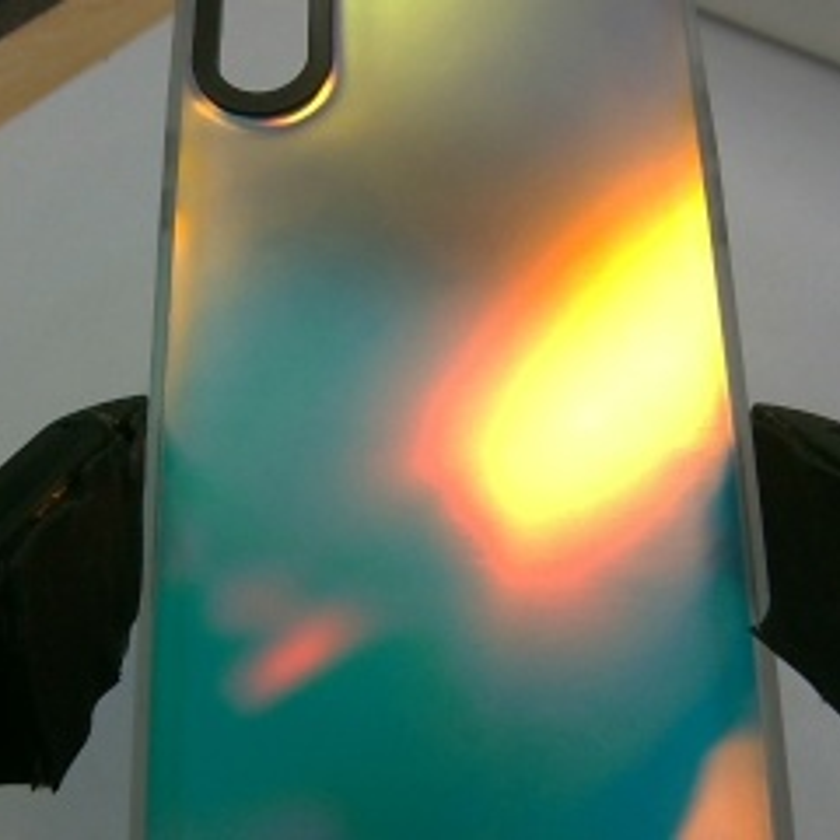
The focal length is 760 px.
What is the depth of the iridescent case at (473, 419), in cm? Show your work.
True size ≈ 6.5 cm
Edges: (148, 419), (743, 419)
Apparent size = 743 - 148 = 595 px
Depth = focal length · true size / apparent size = 760 · 6.5 / 595 = 8.3 cm
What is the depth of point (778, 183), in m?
0.25
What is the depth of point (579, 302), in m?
0.08
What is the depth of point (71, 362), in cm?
25.1
